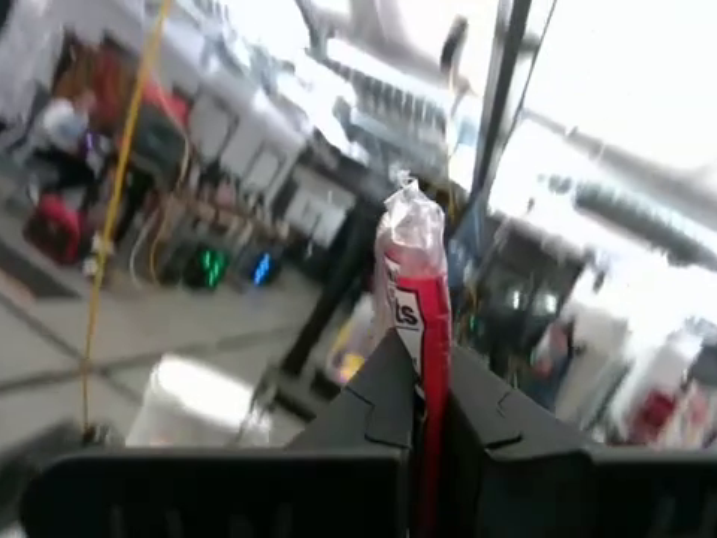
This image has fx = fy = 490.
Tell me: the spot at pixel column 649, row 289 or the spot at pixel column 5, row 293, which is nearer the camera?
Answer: The spot at pixel column 5, row 293, it seems.
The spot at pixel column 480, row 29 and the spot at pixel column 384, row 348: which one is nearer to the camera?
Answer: That would be the spot at pixel column 384, row 348.
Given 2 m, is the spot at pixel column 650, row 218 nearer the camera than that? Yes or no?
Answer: no
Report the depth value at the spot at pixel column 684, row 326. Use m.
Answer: Roughly 4.03 m.
